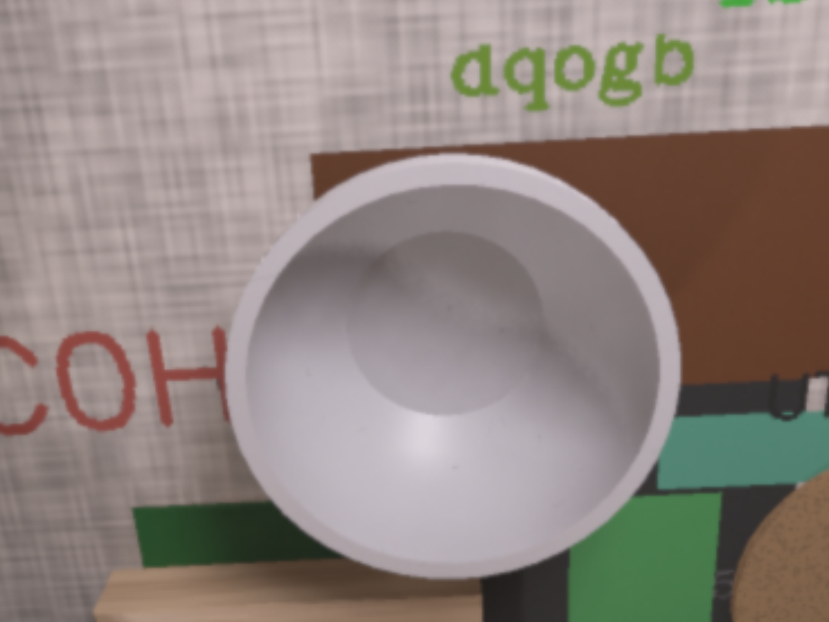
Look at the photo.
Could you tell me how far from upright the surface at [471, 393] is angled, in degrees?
90
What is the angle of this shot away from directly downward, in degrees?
20
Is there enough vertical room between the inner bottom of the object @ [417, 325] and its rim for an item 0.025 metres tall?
yes
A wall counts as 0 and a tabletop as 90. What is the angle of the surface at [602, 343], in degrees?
37
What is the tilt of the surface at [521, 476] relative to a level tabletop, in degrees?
60
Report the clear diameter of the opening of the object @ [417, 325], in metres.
0.094
